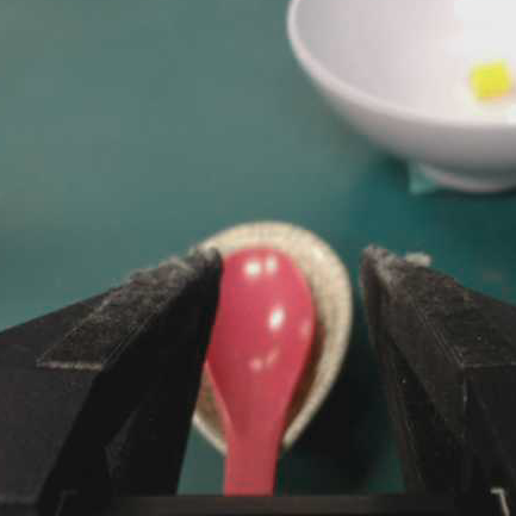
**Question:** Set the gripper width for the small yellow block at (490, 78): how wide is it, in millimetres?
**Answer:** Roughly 16 millimetres.

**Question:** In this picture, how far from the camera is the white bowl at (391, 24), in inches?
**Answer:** Estimated at 14.0 inches.

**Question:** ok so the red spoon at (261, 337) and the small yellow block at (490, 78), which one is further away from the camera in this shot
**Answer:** That would be the small yellow block.

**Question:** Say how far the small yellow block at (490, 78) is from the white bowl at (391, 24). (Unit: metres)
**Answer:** Roughly 0.057 metres.

